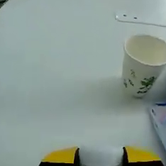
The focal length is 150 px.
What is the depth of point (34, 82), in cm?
24.3
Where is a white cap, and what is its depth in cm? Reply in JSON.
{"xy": [101, 163], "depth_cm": 9.2}
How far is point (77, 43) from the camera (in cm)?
32.0
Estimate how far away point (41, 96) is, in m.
0.227
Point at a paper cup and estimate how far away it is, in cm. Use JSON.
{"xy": [145, 64], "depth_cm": 17.5}
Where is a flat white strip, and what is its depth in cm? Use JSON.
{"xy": [153, 23], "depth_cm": 42.0}
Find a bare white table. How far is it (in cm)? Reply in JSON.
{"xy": [33, 62], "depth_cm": 27.3}
